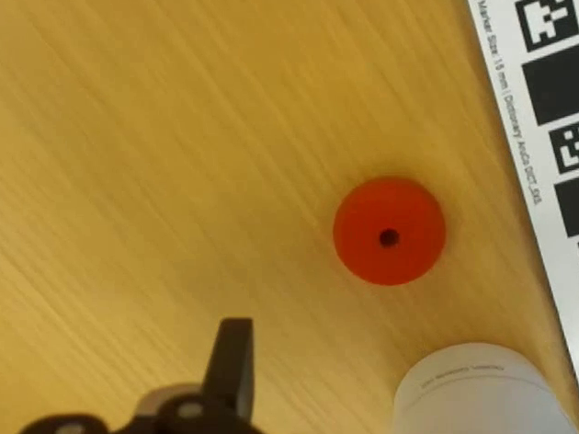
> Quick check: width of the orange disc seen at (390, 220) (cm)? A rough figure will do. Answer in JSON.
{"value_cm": 4}
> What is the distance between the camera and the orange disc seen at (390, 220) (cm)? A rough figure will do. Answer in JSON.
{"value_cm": 22}
